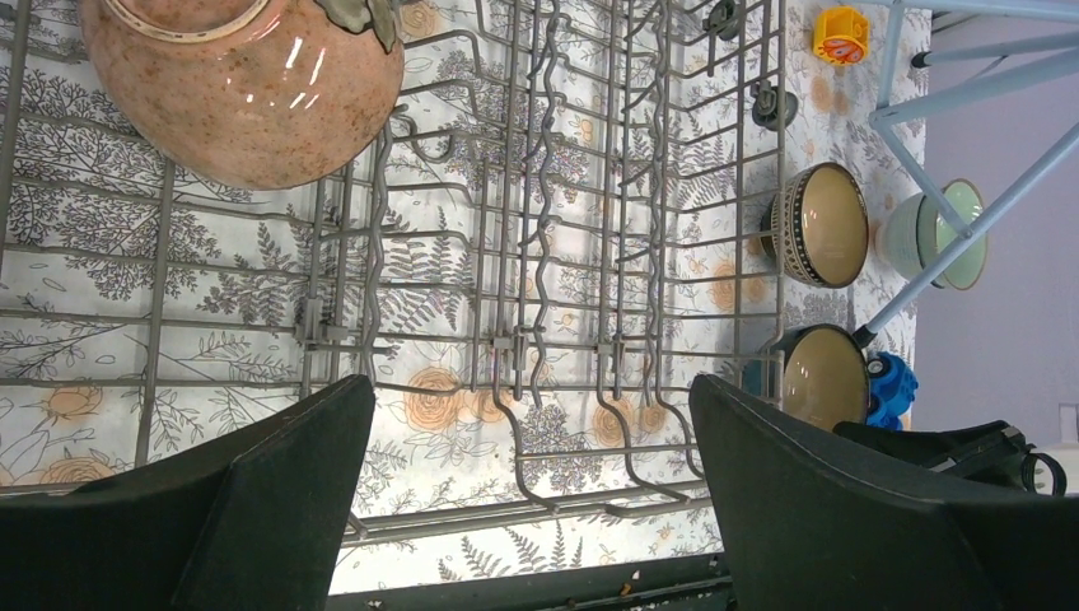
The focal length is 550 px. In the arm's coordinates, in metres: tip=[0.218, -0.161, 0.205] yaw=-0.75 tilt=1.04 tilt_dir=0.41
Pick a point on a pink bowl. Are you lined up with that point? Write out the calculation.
Pink bowl: at (248, 85)
Going straight down, the gripper lands at: (350, 354)
Offset right in the image ≈ -0.062 m
Offset up in the image ≈ 0.106 m
Image right, in the arm's axes = (cos(yaw), sin(yaw)) = (cos(-0.75), sin(-0.75)) = (0.732, -0.682)
Image up, in the arm's axes = (-sin(yaw), cos(yaw)) = (0.682, 0.732)
Move = offset right × image right + offset up × image up = -0.062 × (0.732, -0.682) + 0.106 × (0.682, 0.732) = (0.027, 0.120) m
Goal = tip + move = (0.218, -0.161) + (0.027, 0.120) = (0.245, -0.041) m
Length of the move = √(0.027² + 0.120²) = 0.123 m
Lined up (within 0.02 m)? 0.123 ≥ 0.02, so no
